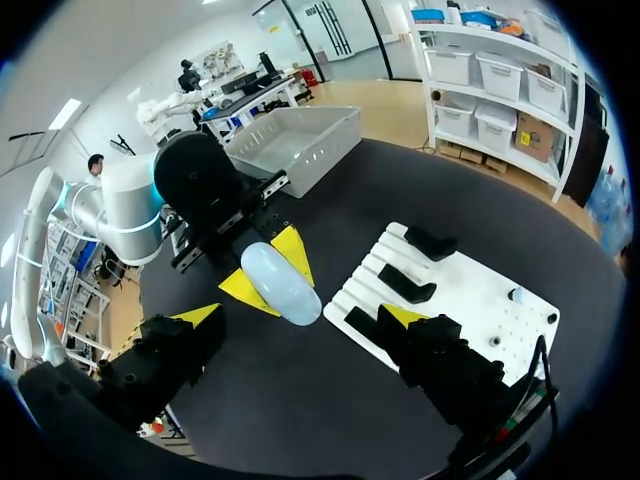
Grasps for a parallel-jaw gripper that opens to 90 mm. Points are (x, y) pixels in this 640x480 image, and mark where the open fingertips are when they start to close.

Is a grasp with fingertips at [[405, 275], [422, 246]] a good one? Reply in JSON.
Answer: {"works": false, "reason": "finger_hits_object"}

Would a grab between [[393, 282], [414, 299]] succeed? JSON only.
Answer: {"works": false, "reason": "too_narrow"}

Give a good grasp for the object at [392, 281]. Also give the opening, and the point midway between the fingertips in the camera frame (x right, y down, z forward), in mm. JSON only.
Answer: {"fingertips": [[394, 305], [414, 274]], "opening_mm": 43, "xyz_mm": [108, 62, 211]}

